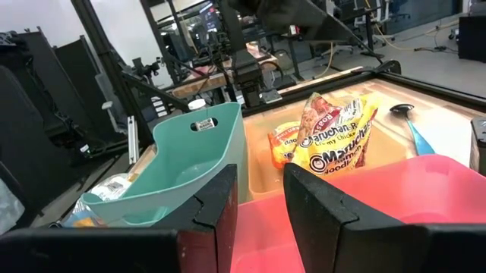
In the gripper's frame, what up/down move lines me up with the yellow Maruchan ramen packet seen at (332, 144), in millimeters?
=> 50 mm down
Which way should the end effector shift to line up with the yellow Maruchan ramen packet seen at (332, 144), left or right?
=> right
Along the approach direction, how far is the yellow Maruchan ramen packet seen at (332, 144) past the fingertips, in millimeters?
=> roughly 162 mm
